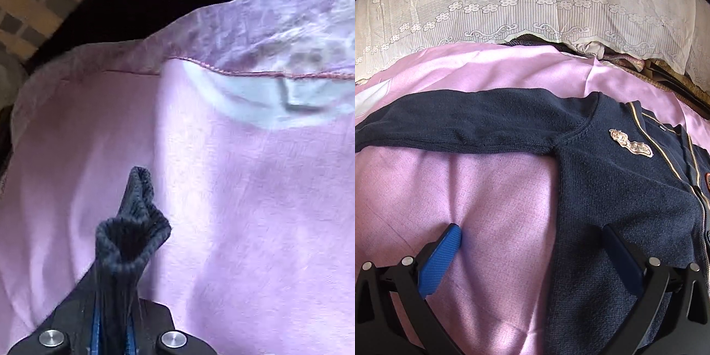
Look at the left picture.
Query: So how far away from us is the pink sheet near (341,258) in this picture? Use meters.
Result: 0.081 meters
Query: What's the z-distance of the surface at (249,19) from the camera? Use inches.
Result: 5.9 inches
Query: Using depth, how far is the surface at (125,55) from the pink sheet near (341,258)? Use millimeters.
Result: 260 millimeters
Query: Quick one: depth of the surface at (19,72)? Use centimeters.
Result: 50.9 centimeters
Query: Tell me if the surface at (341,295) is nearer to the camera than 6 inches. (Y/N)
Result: Y
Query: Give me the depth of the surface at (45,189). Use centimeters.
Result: 26.3 centimeters
